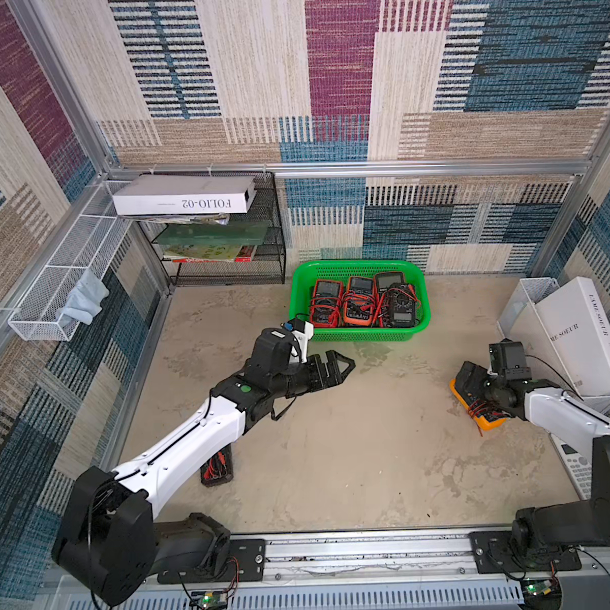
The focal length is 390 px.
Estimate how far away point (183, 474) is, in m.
0.483
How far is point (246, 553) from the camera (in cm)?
75.4
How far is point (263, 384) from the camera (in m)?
0.634
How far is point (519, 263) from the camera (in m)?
1.242
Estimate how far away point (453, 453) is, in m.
0.891
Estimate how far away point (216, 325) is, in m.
1.162
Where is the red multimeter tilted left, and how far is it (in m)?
(327, 296), 1.083 m
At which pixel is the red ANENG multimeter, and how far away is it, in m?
(386, 280), 1.085 m
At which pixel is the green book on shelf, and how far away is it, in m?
(194, 241), 0.955 m
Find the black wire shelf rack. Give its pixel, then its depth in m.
(271, 261), 1.034 m
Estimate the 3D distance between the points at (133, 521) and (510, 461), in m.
0.777
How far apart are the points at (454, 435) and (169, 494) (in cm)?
66.3
